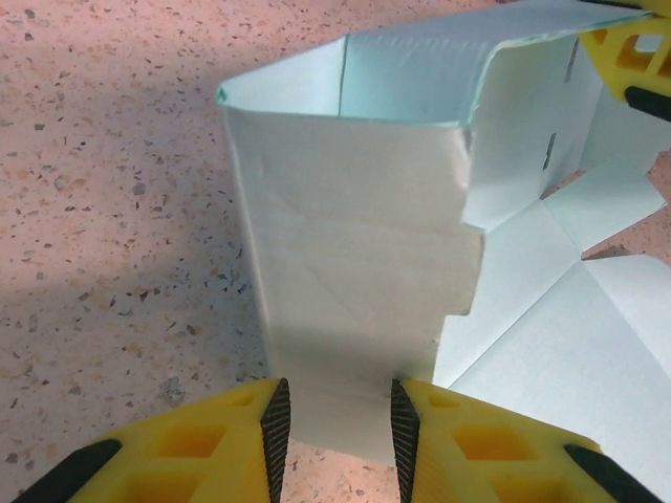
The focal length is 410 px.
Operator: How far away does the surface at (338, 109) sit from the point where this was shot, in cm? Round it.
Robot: 10
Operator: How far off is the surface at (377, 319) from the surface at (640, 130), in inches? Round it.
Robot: 9
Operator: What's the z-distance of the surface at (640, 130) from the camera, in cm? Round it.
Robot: 23
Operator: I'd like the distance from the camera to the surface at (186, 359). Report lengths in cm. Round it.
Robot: 13
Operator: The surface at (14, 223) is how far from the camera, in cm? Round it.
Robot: 13
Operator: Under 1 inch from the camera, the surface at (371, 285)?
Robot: no
